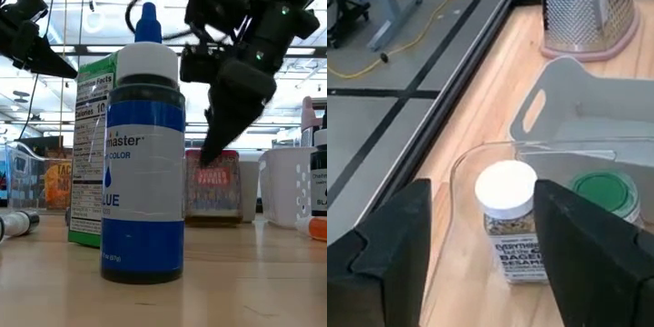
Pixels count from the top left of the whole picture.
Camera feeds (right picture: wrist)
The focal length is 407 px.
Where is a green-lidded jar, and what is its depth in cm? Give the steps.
Location: (601, 192)
Opposite edges: (584, 175), (639, 205)
Size in the image = √((639 - 584)² + (205 - 175)²) = 63 px
Actual size ≈ 4.2 cm
Depth = focal length · actual size / size in the image = 407 · 4.2 / 63 = 27.1 cm
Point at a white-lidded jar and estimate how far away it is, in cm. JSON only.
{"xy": [508, 216], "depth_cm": 27.8}
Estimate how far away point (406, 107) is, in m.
2.20
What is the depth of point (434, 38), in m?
2.74
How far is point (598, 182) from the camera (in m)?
0.29
